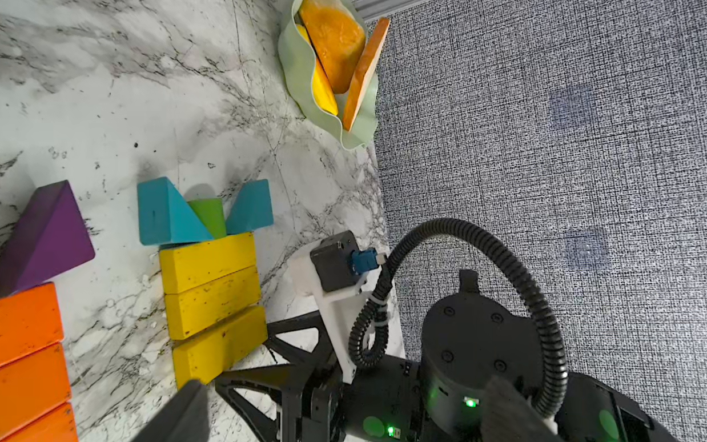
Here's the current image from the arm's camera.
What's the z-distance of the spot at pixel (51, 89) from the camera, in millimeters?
205
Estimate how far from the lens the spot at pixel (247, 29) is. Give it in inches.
15.0
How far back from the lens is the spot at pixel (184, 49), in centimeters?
29.8
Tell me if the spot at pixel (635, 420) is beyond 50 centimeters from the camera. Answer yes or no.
No
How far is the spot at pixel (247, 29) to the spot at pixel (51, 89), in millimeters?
219
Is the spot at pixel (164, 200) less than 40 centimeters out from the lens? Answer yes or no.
Yes
